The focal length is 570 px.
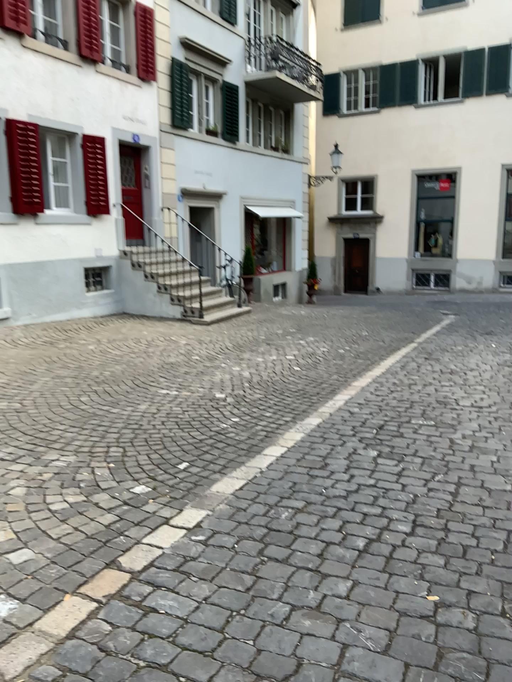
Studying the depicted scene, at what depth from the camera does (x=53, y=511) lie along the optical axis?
2.79 metres

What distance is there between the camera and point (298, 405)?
4918mm

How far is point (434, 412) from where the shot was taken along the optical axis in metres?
4.61

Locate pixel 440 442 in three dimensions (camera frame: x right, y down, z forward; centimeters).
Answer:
(126, 71, 391)

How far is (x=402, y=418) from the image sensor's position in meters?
4.49

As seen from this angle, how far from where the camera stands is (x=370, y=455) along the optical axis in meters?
3.66

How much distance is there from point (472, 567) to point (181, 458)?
186 cm

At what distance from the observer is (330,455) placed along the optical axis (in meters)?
3.69

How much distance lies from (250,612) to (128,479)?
1.38m

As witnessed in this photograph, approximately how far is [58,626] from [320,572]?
3.29ft

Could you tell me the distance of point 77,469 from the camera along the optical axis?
3.34m

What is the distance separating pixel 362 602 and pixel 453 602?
1.11 ft

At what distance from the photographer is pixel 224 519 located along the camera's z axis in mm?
2777

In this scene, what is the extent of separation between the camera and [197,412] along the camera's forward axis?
15.0 ft

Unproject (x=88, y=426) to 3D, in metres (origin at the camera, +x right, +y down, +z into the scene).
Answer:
(-1.24, 0.64, 4.15)

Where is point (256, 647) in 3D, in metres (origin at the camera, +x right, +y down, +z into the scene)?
(0.00, 1.02, 1.87)

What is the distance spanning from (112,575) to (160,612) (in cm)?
33
